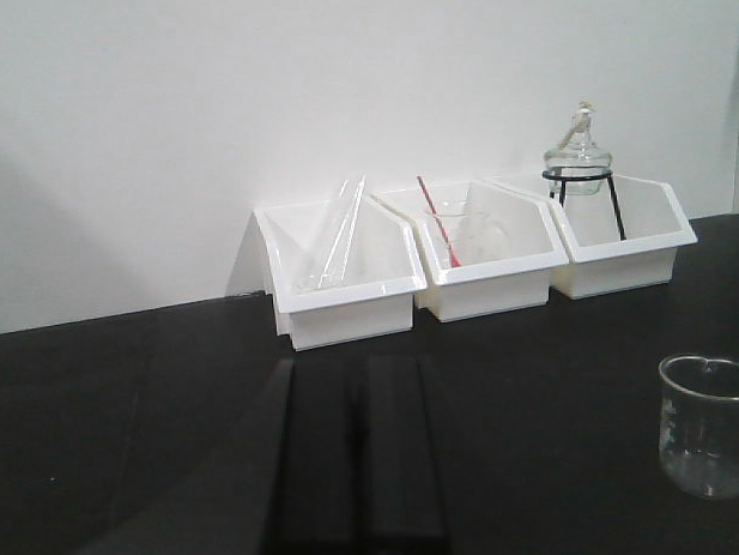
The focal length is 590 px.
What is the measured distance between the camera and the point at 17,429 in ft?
1.677

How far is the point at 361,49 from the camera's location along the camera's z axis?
0.737m

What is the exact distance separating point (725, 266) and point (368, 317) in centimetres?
46.1

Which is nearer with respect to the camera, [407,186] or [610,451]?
[610,451]

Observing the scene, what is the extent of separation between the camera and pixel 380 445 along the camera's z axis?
0.291 ft

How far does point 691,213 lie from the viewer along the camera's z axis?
952 mm

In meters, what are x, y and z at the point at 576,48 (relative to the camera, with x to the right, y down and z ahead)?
(0.288, -0.318, 0.817)

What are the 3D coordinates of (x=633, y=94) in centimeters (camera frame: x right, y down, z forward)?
(38.3, -26.7, 86.2)

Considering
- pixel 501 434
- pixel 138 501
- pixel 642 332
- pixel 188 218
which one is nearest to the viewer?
pixel 138 501

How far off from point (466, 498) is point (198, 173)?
2.315 ft

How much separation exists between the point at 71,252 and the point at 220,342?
237 millimetres

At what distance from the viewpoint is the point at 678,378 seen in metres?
0.420

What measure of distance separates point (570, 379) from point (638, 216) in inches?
12.04

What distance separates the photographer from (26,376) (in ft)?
1.975

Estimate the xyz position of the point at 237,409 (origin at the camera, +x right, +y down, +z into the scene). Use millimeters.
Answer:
(-115, 115, 518)

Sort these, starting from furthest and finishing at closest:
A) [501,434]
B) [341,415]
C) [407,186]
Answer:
[407,186] → [501,434] → [341,415]

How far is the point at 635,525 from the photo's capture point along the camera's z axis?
14.46 inches

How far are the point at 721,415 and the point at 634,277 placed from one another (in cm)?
34.0

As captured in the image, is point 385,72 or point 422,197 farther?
point 422,197

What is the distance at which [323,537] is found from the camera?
0.245 feet

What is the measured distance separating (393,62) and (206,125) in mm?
252

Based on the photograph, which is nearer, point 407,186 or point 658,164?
point 407,186

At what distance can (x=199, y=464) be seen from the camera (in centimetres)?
44.5
